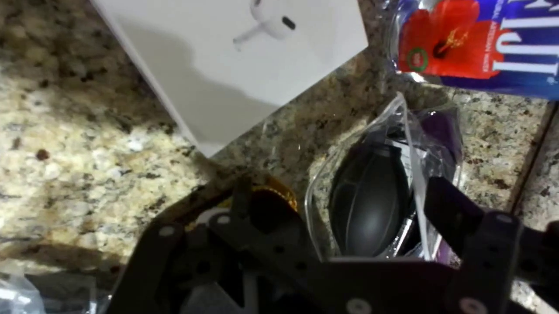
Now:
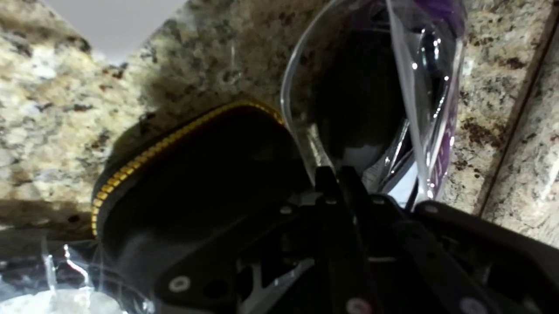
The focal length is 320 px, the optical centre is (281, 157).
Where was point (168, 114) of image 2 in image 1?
[214, 188]
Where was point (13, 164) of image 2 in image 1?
[86, 215]
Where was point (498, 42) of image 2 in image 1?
[487, 164]
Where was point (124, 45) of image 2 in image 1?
[217, 144]
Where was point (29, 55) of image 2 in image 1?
[128, 132]
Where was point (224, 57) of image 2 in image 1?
[268, 148]
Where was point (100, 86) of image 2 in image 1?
[171, 160]
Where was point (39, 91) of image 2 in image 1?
[125, 159]
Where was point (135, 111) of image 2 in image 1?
[190, 183]
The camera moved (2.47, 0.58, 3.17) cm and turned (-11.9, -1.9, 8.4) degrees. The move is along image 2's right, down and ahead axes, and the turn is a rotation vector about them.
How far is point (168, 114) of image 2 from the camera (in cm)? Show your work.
Match in image 1: (214, 188)
Lens distortion: small
Without the rotation = (214, 188) rotated by (11.9, 1.9, -8.4) degrees = (225, 130)
Disparity in x = 225 - 168 = 57 px
Pixels from centre = 225 - 281 = -56 px
Depth = (focal length * move right - pixels from centre * move ahead) / disparity = (320 * 2.47 - (-56) * 3.17) / 57 = (790.4 - (-177.52)) / 57 = 967.92 / 57 = 17.0 cm
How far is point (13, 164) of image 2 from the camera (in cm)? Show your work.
Match in image 1: (86, 215)
Lens distortion: small
Without the rotation = (86, 215) rotated by (11.9, 1.9, -8.4) degrees = (110, 174)
Disparity in x = 110 - 13 = 97 px
Pixels from centre = 110 - 281 = -171 px
Depth = (focal length * move right - pixels from centre * move ahead) / disparity = (320 * 2.47 - (-171) * 3.17) / 97 = (790.4 - (-542.07)) / 97 = 1332.47 / 97 = 13.7 cm
